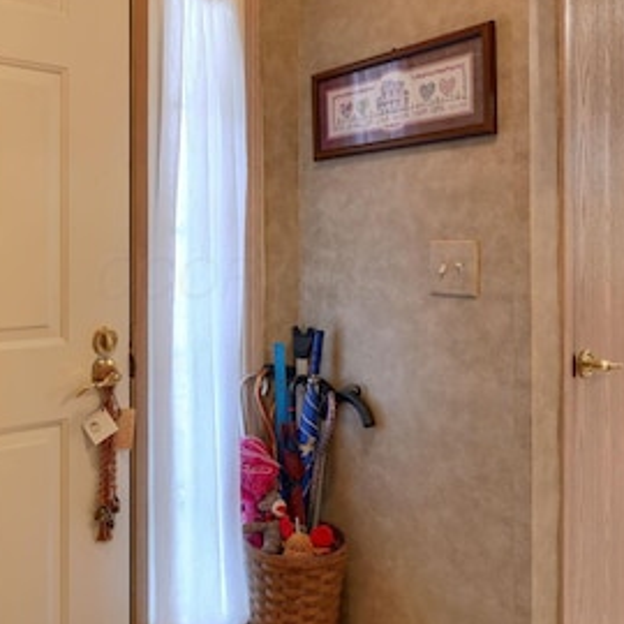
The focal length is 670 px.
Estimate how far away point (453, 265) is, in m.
1.599
